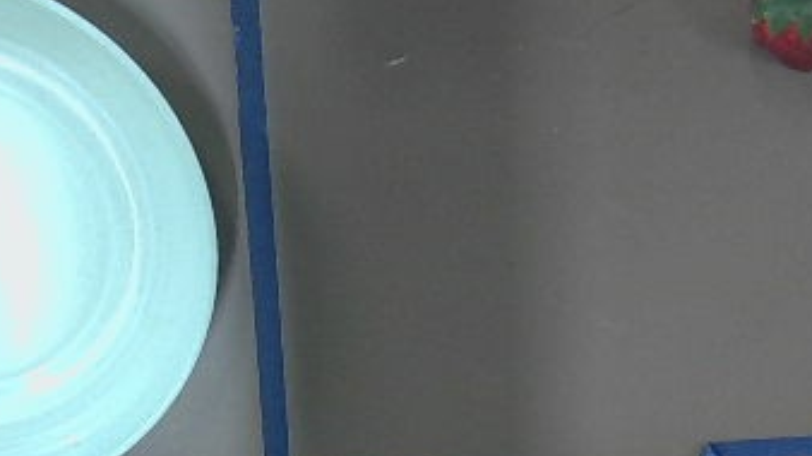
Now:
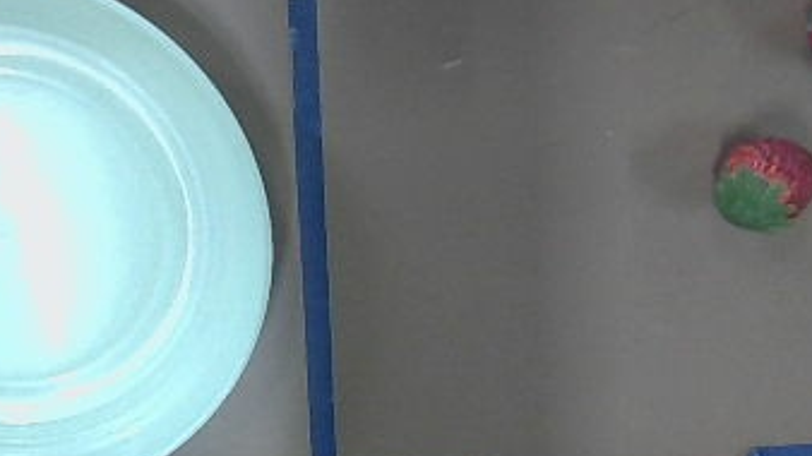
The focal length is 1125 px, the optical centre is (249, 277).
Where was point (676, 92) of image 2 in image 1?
[622, 87]
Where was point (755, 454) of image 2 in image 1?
[710, 450]
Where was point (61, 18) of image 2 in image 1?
out of view
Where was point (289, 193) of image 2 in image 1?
[236, 192]
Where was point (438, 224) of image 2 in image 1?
[386, 222]
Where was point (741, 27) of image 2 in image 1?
[685, 21]
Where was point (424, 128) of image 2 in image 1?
[370, 126]
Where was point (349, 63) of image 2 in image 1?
[293, 61]
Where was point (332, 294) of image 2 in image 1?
[282, 293]
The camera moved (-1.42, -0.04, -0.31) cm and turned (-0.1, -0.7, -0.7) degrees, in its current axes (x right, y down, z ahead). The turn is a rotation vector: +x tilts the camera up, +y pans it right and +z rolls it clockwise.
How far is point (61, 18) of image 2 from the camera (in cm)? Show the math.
Same point in image 1: out of view, so can't triangulate
Estimated depth: about 37.1 cm
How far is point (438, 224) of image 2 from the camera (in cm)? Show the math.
Same point in image 1: (386, 222)
Lens distortion: small
Without the rotation = (386, 222) rotated by (0.1, 0.7, 0.7) degrees = (401, 222)
Shift in x = 401 - 438 = -37 px
Pixels from centre = 401 - 249 = 152 px
Depth = (focal length * move right - pixels from centre * move ahead) / shift = (1125 * (-1.42) - 152 * (-0.31)) / (-37) = (-1597.5 - (-47.12)) / (-37) = -1550.38 / (-37) = 41.9 cm
